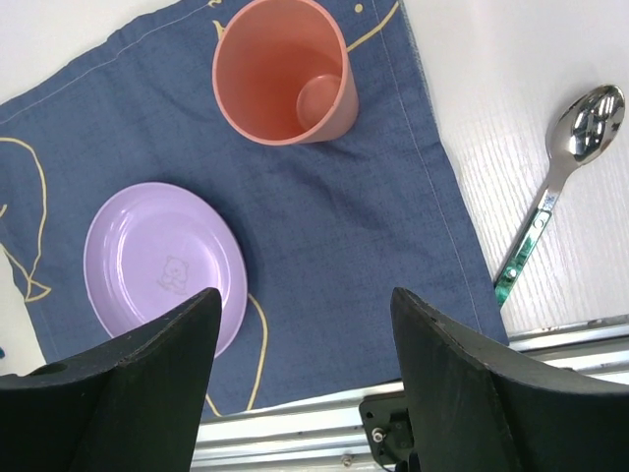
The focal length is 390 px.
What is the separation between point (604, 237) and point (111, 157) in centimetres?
48.0

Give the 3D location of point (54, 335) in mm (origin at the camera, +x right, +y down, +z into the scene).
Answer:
(-331, 123, 485)

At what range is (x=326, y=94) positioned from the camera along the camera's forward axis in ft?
1.140

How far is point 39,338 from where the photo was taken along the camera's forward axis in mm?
492

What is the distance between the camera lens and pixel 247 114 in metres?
0.265

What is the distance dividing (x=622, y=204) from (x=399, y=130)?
185 millimetres

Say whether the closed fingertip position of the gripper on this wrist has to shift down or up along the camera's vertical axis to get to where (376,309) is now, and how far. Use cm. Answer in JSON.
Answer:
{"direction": "down", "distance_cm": 4.6}

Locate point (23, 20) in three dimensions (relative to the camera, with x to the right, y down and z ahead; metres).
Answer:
(-0.325, -0.244, 0.426)

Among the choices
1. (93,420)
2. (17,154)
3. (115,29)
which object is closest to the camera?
(93,420)

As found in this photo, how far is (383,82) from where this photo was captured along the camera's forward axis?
13.06 inches

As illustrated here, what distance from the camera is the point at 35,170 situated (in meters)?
0.452

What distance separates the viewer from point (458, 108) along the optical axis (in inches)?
12.68

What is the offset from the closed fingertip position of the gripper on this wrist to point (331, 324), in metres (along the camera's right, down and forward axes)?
(0.021, 0.063, 0.231)

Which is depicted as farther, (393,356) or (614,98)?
(393,356)

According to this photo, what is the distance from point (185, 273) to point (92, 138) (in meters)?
0.184

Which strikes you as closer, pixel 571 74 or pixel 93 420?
pixel 93 420

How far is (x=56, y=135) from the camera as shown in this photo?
0.435m

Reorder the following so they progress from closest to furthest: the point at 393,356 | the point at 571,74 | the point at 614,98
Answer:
1. the point at 614,98
2. the point at 571,74
3. the point at 393,356

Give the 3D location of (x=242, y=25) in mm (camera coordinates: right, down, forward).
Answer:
(-45, -134, 239)

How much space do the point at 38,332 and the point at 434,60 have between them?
55.8 cm

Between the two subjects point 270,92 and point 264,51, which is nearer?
point 264,51

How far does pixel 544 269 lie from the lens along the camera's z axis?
32.3cm

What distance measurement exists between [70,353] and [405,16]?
53.4 centimetres

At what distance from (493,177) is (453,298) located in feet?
0.361

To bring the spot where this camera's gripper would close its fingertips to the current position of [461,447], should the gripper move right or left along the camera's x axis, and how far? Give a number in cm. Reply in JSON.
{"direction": "right", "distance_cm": 3.5}

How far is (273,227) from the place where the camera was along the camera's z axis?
380mm

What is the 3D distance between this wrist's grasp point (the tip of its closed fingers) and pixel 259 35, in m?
0.192
